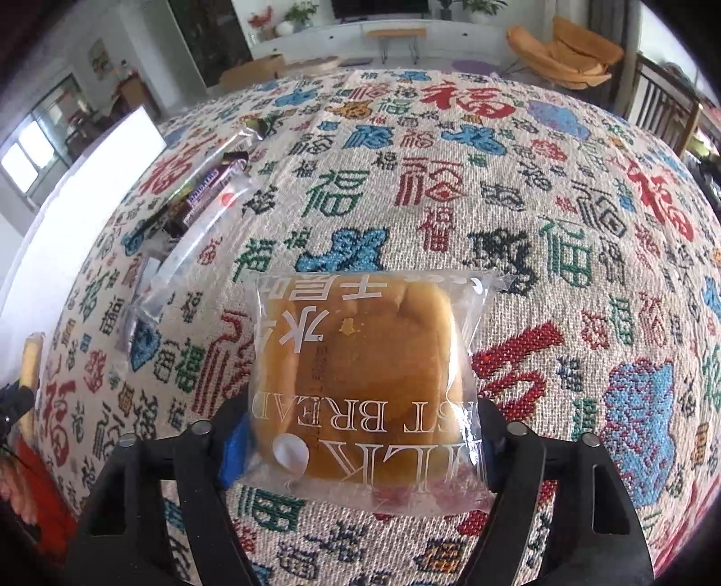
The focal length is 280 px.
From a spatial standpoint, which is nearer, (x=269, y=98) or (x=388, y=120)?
(x=388, y=120)

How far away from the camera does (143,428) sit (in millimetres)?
134

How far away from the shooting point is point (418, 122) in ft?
0.771

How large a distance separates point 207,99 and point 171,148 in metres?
2.984

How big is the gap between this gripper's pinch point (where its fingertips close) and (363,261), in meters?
0.068

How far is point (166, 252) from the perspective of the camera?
0.684ft

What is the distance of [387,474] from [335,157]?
231 mm

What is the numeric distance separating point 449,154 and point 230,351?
0.219 meters

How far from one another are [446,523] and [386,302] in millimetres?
106

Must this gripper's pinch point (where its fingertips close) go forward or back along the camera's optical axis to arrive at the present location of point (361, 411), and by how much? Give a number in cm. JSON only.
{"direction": "back", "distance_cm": 5.3}

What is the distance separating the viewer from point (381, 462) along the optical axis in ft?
0.234

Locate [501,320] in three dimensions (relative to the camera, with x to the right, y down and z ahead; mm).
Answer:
(77, 12, 133)

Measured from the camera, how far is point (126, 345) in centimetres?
15.6

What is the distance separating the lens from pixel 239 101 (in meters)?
0.377

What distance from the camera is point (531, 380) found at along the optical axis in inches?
4.57

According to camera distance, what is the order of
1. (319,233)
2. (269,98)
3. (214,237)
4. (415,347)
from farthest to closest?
(269,98)
(214,237)
(319,233)
(415,347)

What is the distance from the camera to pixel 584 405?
10.2 centimetres

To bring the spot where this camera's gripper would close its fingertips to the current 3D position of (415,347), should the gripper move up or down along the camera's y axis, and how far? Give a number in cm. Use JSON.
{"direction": "up", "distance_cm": 2.2}

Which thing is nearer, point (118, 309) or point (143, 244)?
point (118, 309)

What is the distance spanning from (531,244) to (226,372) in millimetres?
197

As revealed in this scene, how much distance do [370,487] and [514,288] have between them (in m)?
0.127

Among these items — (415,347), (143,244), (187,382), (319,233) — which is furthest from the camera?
(143,244)

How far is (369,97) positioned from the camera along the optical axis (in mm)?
282

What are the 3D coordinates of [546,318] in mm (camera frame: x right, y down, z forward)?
(106, 11, 129)

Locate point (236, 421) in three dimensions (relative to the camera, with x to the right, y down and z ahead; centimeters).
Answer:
(-3.9, 4.0, 7.8)

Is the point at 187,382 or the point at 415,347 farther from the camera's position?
the point at 187,382

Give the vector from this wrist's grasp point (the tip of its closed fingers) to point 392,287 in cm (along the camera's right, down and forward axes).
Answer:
(1.0, -4.0, -3.9)
